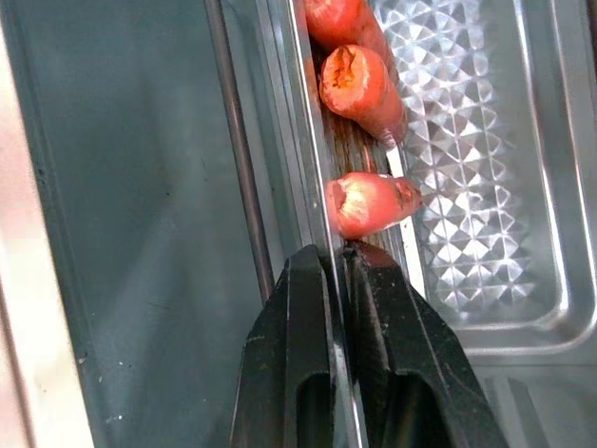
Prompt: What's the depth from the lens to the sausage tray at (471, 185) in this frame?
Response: Approximately 22.0 cm.

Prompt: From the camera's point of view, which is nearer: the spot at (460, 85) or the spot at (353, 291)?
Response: The spot at (353, 291) is closest.

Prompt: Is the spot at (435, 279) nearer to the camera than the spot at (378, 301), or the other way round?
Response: Should be the spot at (378, 301).

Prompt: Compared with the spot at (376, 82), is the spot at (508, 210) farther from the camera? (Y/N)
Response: Y

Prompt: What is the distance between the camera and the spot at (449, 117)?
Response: It's 21.5 cm away.

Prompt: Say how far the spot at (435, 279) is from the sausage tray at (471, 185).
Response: Roughly 6.0 cm.

